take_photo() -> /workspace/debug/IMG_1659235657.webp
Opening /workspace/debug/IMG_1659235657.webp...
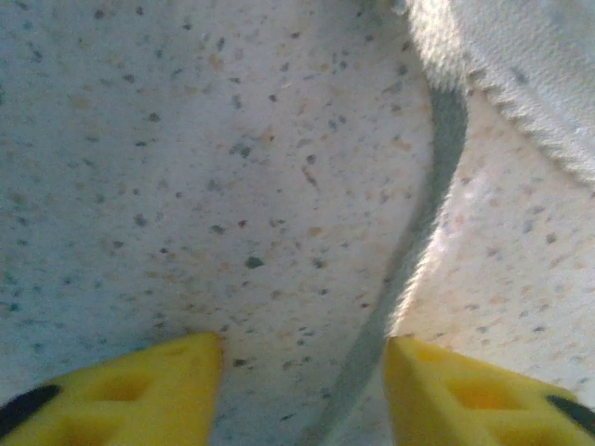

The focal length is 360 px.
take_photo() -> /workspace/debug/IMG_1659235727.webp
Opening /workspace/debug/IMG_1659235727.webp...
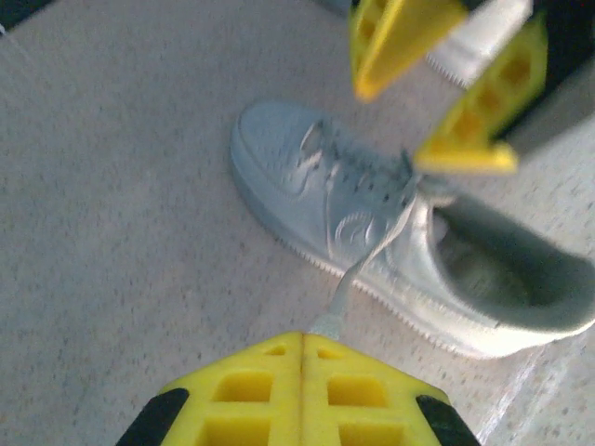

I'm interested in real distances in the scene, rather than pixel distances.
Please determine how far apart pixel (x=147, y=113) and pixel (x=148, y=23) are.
Around 13.1 centimetres.
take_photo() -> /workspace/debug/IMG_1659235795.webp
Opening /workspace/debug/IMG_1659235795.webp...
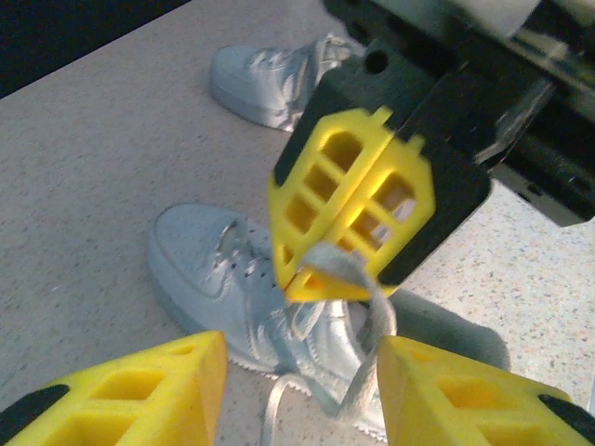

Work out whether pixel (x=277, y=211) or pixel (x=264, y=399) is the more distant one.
The more distant is pixel (x=264, y=399).
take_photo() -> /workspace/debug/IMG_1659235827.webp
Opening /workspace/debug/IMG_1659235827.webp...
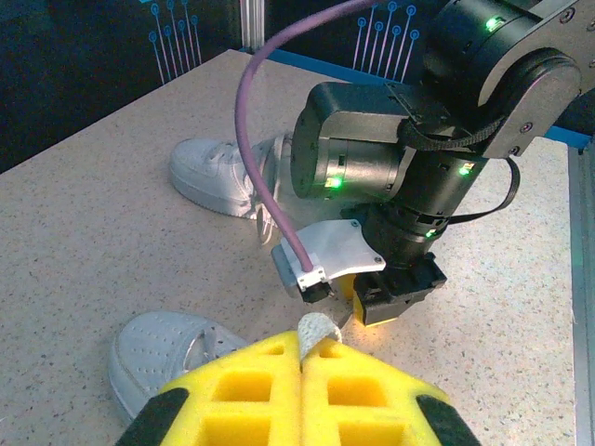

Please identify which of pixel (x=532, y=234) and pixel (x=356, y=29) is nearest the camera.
The closer one is pixel (x=532, y=234).
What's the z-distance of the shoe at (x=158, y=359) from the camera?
Maybe 26.6 centimetres.
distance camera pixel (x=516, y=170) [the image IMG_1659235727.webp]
Roughly 32.5 centimetres.
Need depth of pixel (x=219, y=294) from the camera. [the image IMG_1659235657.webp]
Roughly 9.1 centimetres from the viewpoint.
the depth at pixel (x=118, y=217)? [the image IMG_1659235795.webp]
The camera is 36.2 centimetres from pixel (x=118, y=217).
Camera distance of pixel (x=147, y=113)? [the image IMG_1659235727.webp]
It's roughly 37.2 centimetres from the lens.
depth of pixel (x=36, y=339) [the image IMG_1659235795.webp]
Its depth is about 29.0 centimetres.
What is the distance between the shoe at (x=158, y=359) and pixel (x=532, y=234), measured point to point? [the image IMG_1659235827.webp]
The distance is about 45.7 centimetres.
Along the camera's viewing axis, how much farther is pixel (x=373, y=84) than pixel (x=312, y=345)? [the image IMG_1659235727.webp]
About 9.1 centimetres.
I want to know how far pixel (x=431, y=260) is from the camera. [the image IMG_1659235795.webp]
Its depth is about 34.7 centimetres.
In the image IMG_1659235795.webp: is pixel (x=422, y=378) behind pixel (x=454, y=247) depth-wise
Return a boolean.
false
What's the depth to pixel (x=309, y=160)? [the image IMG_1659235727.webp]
26.5 centimetres, roughly.
